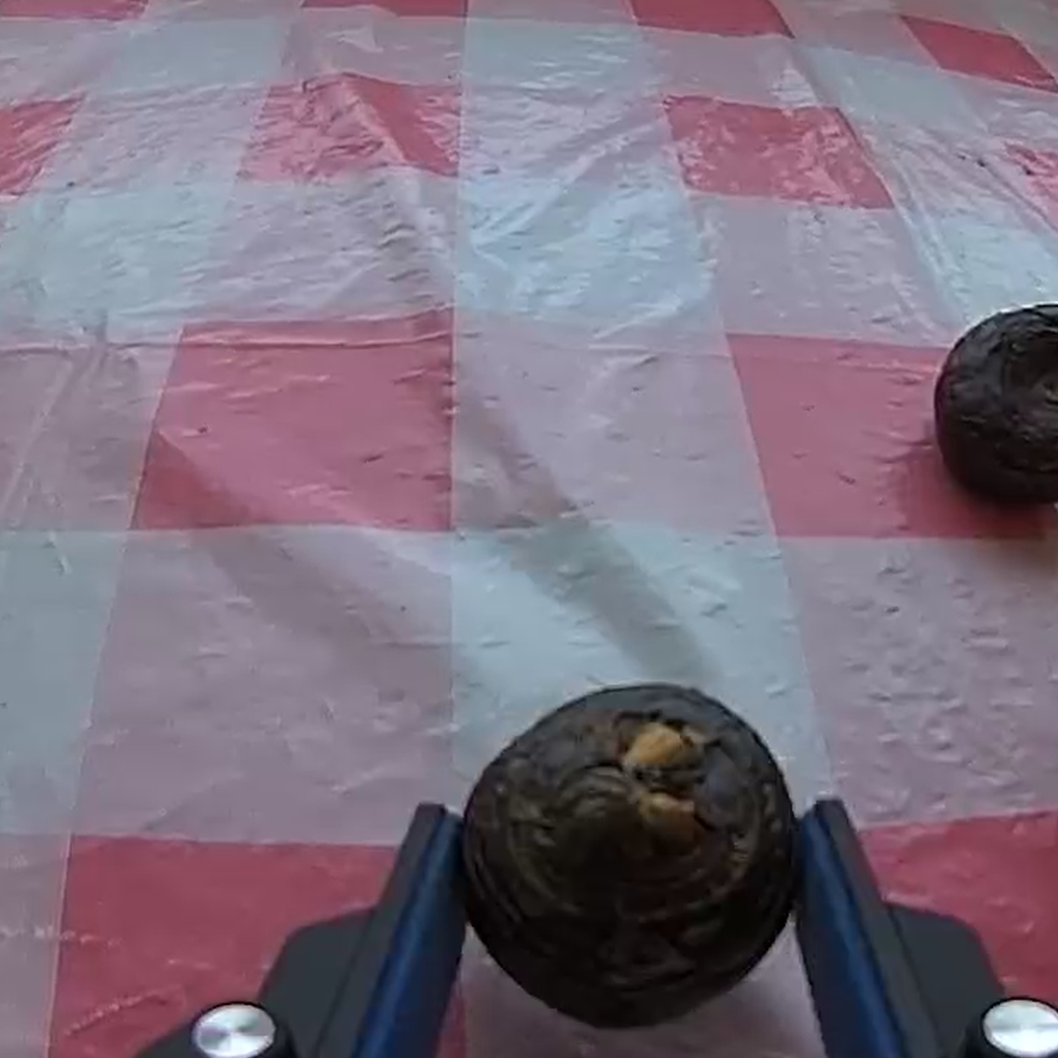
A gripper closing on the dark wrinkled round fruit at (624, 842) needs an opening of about 4 centimetres.
